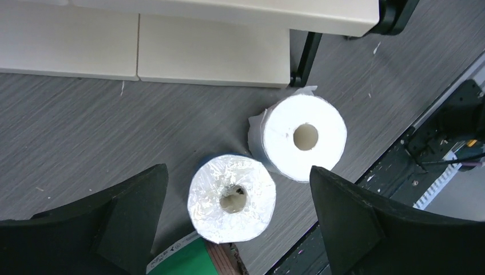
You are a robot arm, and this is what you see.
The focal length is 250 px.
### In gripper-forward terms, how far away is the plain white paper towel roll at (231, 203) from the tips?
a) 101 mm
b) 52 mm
b

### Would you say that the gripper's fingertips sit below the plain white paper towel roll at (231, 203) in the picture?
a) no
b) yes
a

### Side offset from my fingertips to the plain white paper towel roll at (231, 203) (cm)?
left by 1.0 cm

